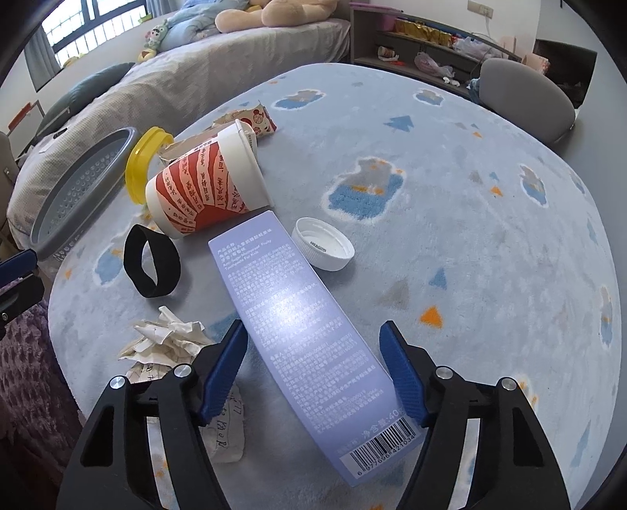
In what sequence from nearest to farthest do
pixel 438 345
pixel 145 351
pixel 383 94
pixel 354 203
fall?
pixel 145 351
pixel 438 345
pixel 354 203
pixel 383 94

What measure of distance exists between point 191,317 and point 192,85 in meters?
0.769

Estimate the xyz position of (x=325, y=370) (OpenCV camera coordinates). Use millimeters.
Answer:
(5, 46, 95)

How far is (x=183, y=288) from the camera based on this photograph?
153 millimetres

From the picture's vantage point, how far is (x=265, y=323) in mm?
107

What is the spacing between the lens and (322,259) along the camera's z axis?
0.137 metres

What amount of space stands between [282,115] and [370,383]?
11.86 inches

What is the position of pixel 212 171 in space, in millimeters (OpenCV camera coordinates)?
(-62, -56, 131)

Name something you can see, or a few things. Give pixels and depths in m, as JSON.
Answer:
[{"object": "worktop", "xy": [490, 243], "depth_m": 0.163}, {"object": "lilac toothpaste box", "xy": [301, 333], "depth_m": 0.105}, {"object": "white cap", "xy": [323, 243], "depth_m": 0.149}]

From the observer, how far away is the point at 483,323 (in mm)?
132

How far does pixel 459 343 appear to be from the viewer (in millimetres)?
128

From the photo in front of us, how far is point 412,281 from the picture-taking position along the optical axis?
151mm

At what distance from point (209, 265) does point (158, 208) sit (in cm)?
5.5

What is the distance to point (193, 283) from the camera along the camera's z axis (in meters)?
0.155

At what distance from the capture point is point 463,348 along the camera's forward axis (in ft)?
0.412

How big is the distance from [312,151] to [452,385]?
223 mm

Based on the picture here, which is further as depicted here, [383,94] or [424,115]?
[383,94]

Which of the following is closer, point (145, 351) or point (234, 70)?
point (145, 351)
